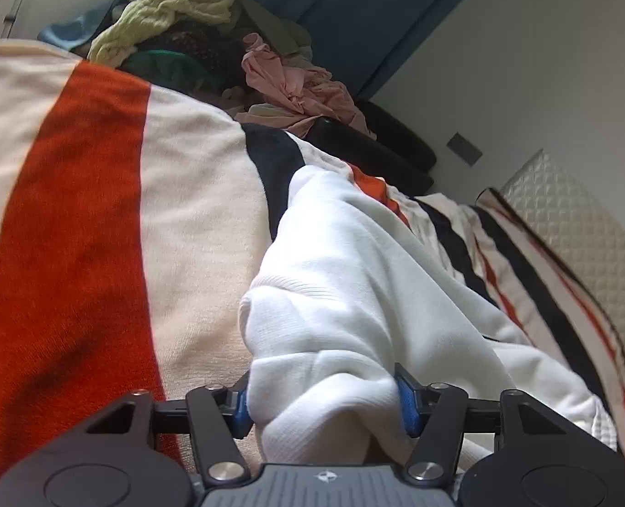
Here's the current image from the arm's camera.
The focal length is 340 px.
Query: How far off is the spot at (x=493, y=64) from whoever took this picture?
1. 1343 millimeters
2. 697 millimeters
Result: 1
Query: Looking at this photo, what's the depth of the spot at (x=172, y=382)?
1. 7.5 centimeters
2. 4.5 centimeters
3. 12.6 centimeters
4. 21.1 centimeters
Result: 3
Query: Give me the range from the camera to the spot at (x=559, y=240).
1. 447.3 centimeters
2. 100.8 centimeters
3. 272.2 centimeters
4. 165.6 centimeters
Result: 2
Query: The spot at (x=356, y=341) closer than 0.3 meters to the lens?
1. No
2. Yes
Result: 2
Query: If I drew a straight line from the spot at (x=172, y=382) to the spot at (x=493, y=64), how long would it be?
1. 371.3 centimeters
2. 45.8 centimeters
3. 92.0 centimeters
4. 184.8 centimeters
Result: 4
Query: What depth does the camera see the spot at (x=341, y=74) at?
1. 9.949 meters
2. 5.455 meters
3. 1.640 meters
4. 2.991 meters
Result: 3
